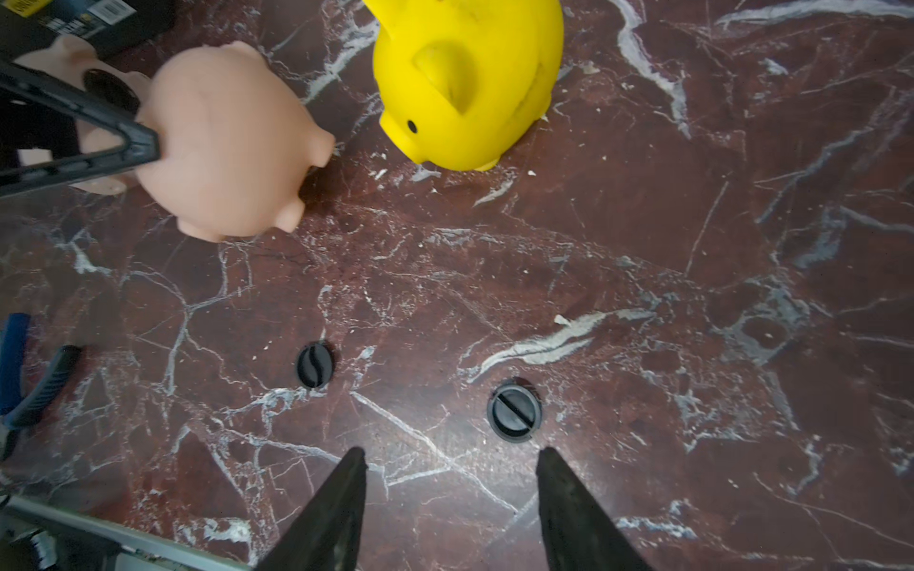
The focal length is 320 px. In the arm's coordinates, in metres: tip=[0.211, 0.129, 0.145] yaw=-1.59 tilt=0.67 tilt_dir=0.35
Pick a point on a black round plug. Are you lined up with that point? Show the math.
Black round plug: pixel (514, 412)
Spot straight below the gripper: (503, 392)
Gap right in the picture ≈ 0.007 m
Gap up in the picture ≈ -0.012 m
Picture right, in the arm's axes = (cos(yaw), sin(yaw)) = (cos(-1.59), sin(-1.59)) = (-0.019, -1.000)
Picture up, in the arm's axes = (-sin(yaw), cos(yaw)) = (1.000, -0.019)
Move = gap right * picture right + gap up * picture up = 0.007 * (-0.019, -1.000) + (-0.012) * (1.000, -0.019) = (-0.012, -0.007) m
New position = tip + move = (0.211, 0.129) + (-0.012, -0.007) = (0.199, 0.122) m
Length of the move = sqrt((-0.012)^2 + (-0.007)^2) = 0.014 m
Lined up (within 0.02 m)? 0.014 < 0.02, so yes
